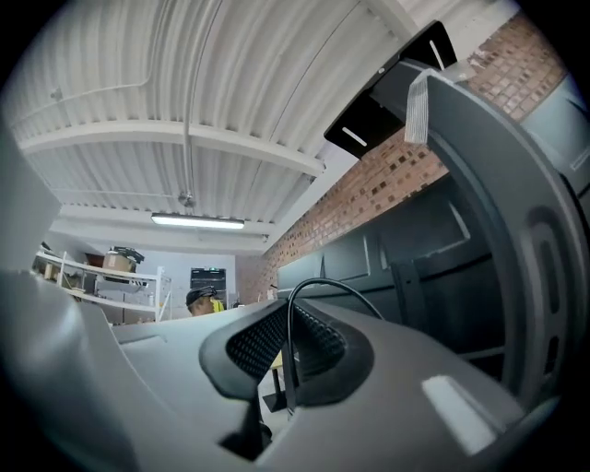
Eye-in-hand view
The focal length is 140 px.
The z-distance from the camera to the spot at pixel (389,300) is 17.3 centimeters.
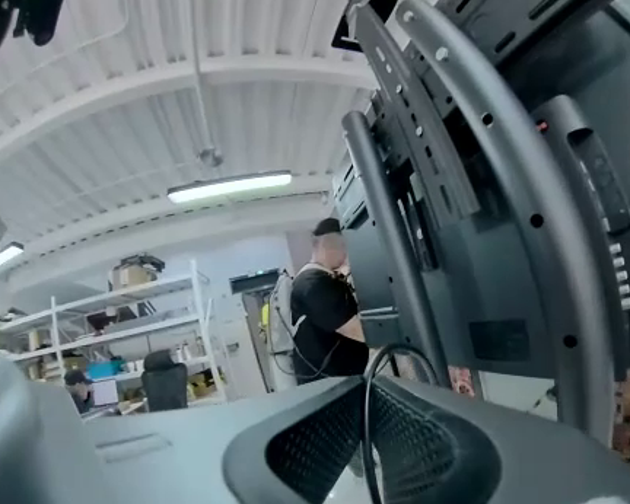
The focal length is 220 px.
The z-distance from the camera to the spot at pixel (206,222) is 290.7 centimeters.
